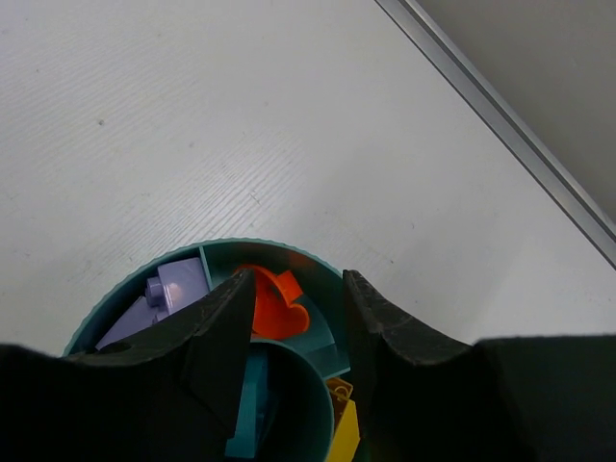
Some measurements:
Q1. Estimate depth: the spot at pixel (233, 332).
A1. approx. 11 centimetres

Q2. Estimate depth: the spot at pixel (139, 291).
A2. approx. 17 centimetres

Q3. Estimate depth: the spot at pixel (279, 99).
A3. approx. 30 centimetres

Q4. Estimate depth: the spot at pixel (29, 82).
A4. approx. 25 centimetres

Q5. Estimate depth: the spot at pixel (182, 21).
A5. approx. 29 centimetres

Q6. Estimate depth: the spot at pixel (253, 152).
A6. approx. 28 centimetres

